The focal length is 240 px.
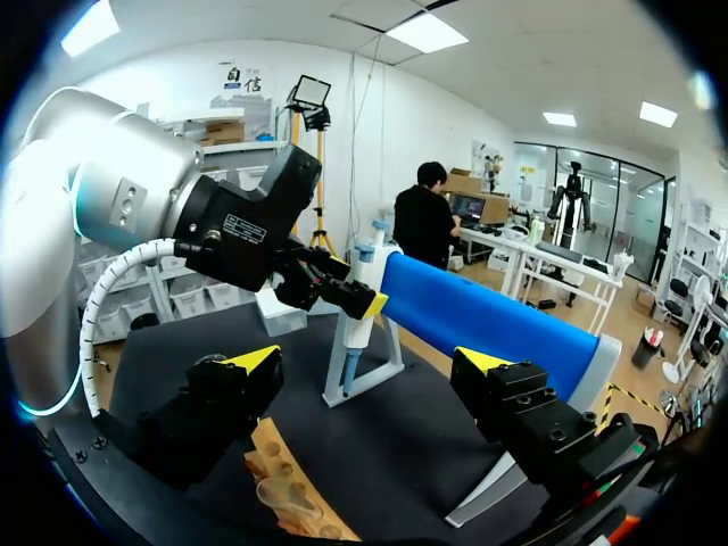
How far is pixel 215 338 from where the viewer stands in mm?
477

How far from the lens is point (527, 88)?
6.764 ft

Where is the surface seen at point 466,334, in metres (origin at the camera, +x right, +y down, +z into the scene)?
(0.082, 0.058, 0.184)

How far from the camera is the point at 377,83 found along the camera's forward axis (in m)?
2.265

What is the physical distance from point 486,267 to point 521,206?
1.320 m

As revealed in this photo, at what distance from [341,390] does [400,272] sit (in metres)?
0.250

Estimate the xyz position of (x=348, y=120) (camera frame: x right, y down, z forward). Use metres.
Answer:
(-0.219, -1.573, 2.254)

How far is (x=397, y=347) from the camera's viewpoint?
0.404 metres

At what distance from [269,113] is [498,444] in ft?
8.347

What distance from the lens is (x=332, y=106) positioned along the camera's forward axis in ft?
6.879

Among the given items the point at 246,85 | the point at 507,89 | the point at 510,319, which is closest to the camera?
the point at 510,319

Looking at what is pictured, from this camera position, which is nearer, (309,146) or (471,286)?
(471,286)

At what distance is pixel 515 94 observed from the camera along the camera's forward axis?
7.916 ft

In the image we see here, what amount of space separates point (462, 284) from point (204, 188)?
21.4cm

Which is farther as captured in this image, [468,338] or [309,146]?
[309,146]

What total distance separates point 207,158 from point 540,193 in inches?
234.22

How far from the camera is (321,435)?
29.4cm

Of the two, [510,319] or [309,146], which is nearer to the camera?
[510,319]

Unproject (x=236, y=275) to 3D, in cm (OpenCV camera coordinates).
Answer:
(-9.6, 0.8, 15.5)

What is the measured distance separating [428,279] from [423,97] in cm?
348.4

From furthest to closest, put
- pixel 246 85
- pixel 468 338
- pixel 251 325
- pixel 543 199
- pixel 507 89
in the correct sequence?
pixel 543 199 > pixel 507 89 > pixel 246 85 > pixel 251 325 > pixel 468 338

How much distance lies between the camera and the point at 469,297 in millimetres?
187

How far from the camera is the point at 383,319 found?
36.9 centimetres
